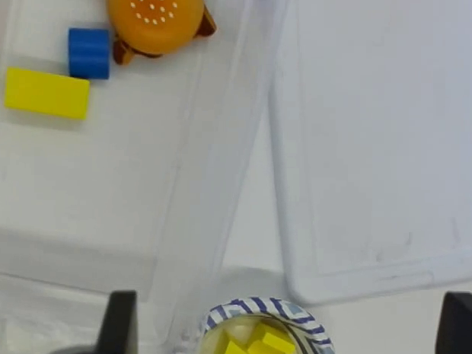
> Robot gripper fingers open to 50 mm: is the yellow block at [40, 92] too wide to fit between them? Answer in JSON.
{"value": false}
> Would moving the yellow block at [40, 92] left or right bring it to the horizontal centre of the image? Answer in JSON.
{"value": "right"}
